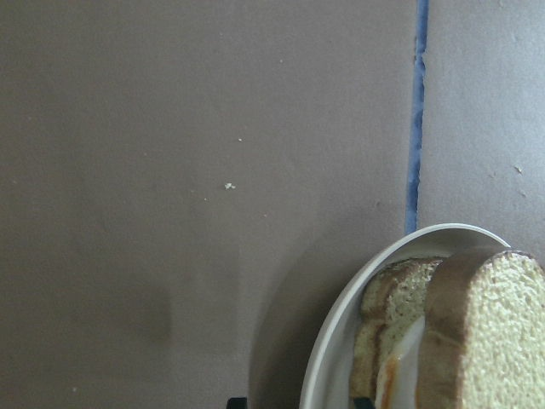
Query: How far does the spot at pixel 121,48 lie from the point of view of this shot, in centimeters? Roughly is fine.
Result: The camera is 17 centimeters from the spot at pixel 121,48.
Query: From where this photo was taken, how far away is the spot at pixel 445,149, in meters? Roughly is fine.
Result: Approximately 0.27 meters.
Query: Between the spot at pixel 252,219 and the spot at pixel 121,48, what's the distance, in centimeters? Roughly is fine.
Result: It comes to 10 centimeters.
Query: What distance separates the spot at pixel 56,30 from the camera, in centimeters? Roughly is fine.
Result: Its depth is about 16 centimeters.
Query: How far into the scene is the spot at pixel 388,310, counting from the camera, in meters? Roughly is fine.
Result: The camera is 0.20 meters from the spot at pixel 388,310.
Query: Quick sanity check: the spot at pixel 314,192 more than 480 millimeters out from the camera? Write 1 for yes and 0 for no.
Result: 0
